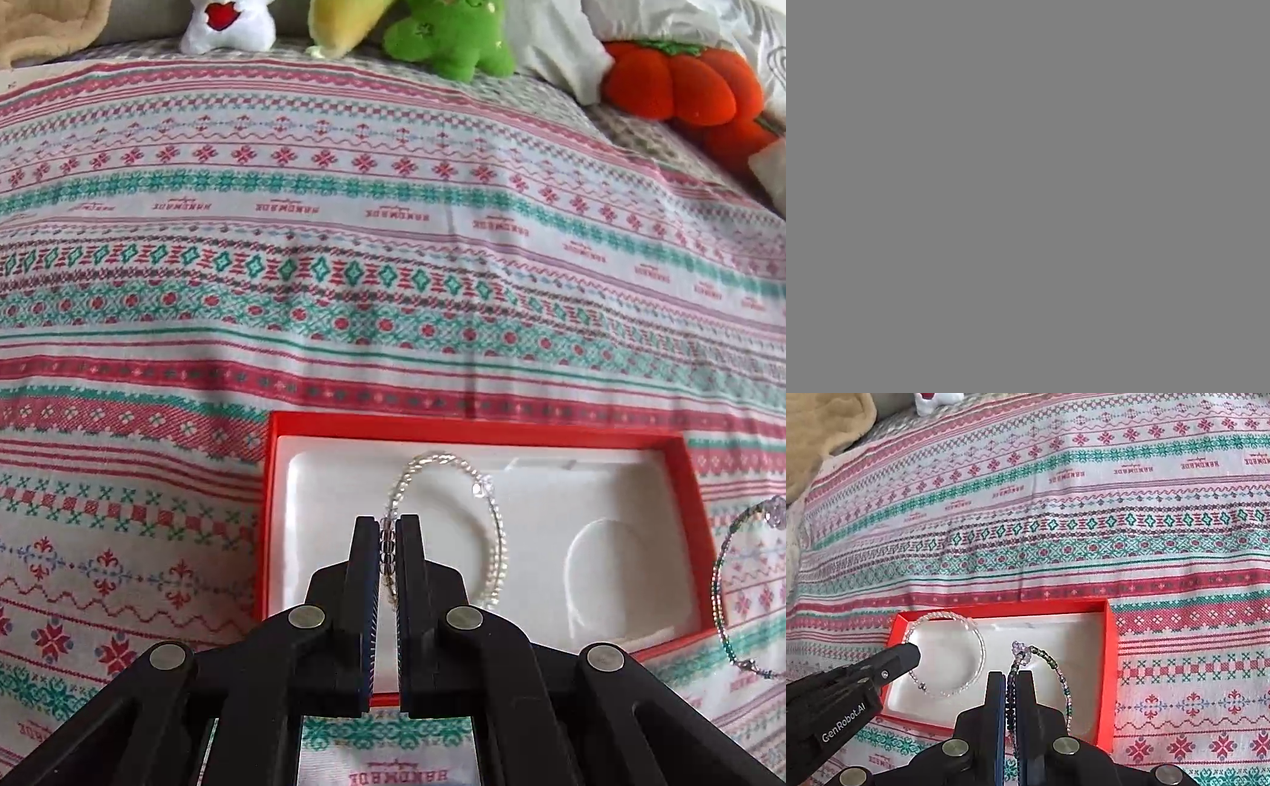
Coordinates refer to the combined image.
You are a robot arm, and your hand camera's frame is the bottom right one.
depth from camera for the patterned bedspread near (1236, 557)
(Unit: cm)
around 23 cm

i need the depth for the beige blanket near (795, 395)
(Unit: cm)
around 66 cm

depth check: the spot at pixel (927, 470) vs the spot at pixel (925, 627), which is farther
the spot at pixel (927, 470)

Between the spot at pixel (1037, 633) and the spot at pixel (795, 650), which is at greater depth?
the spot at pixel (795, 650)

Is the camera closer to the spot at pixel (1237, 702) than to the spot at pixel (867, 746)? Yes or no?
yes

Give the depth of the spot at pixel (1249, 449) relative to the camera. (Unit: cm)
around 26 cm

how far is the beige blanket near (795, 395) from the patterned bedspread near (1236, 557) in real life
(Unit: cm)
around 110 cm

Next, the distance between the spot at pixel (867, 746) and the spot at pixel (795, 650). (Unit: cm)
around 23 cm

